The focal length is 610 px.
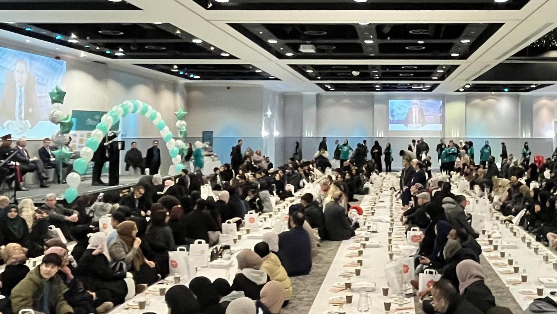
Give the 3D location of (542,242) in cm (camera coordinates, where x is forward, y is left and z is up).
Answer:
(1049, -485, -155)

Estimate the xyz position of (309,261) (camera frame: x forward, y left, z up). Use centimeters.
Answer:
(865, -48, -150)

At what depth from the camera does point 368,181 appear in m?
22.3

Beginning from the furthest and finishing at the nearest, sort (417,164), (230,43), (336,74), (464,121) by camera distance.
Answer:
(464,121) → (336,74) → (417,164) → (230,43)

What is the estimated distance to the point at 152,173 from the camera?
66.8 feet

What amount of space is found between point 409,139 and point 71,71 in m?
17.7

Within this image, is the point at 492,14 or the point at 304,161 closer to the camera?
the point at 492,14

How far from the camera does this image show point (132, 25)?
14.1 meters

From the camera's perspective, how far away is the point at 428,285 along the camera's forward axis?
6347 millimetres

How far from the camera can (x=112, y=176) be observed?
18.9 m

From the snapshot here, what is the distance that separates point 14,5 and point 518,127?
2522cm

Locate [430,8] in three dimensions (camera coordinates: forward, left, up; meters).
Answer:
(10.64, -2.75, 2.63)

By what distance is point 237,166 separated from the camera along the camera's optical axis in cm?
2091

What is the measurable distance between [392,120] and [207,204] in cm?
2177

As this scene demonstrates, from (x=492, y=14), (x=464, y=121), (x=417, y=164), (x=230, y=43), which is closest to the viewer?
(x=492, y=14)

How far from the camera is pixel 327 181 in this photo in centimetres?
1439

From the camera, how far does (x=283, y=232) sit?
8828 mm

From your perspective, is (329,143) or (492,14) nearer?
(492,14)

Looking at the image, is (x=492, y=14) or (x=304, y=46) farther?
(x=304, y=46)

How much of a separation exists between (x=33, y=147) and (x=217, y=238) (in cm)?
848

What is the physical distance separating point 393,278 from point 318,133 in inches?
1041

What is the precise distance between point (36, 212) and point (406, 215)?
6.47m

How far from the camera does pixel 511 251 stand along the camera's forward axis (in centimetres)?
880
